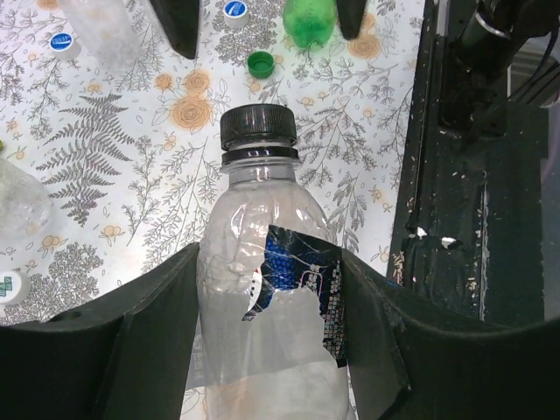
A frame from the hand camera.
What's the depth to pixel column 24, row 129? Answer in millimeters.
Approximately 375 mm.
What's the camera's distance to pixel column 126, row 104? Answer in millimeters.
Approximately 385 mm.
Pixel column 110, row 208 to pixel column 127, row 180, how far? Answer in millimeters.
Approximately 33 mm.
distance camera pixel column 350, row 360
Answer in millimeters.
Approximately 124 mm.
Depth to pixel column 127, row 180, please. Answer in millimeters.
Approximately 353 mm.
